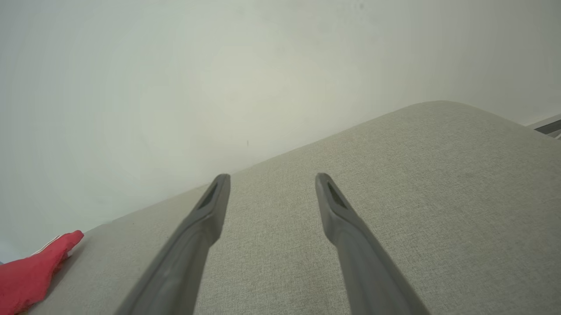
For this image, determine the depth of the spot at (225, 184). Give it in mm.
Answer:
97
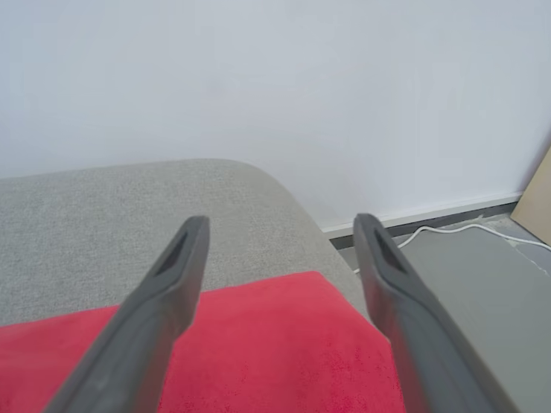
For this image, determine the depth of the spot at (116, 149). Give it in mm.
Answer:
505
